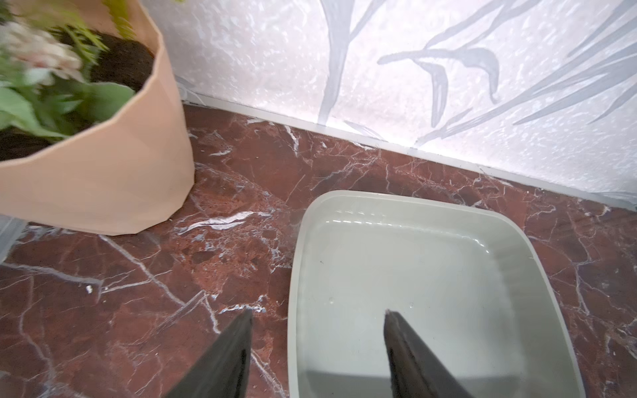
Q1. Left or right: where is the box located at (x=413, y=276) relative to the jaws?
[1] left
[2] right
A1. [2] right

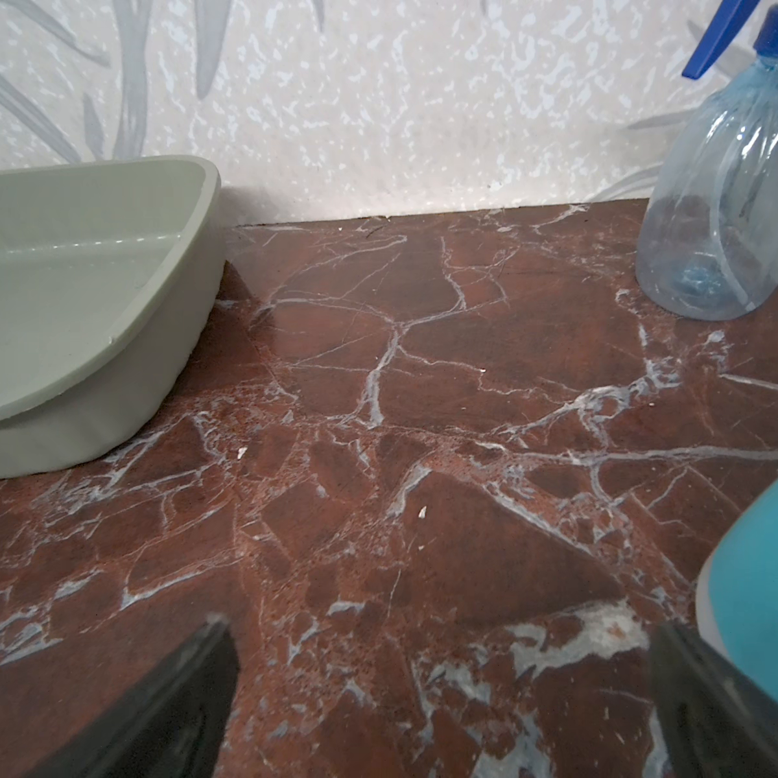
Q2. Left or right: where is the blue trigger located at (x=723, y=37) relative to the jaws?
[1] right
[2] left
A2. [1] right

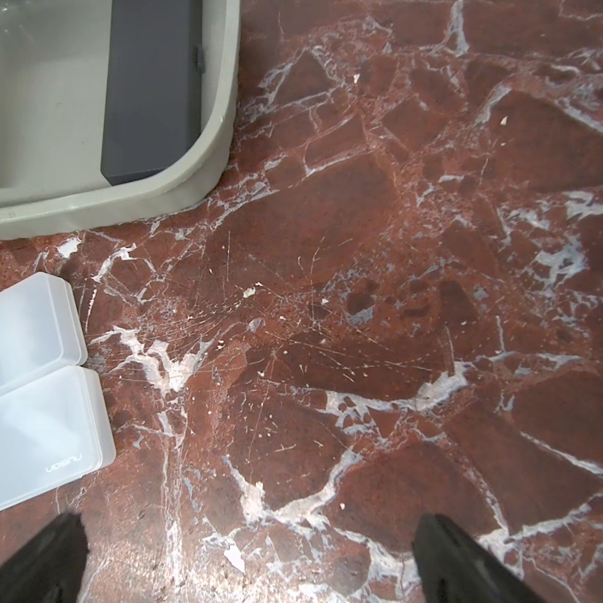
Q3. Left or right: where is the black case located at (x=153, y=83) relative to the jaws?
[1] left
[2] right
A3. [1] left

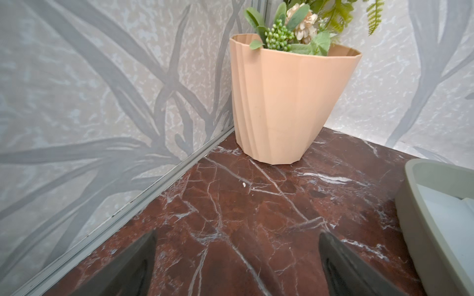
Q4. Left or right: where is the peach flower pot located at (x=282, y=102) relative to the jaws?
[1] left
[2] right
A4. [2] right

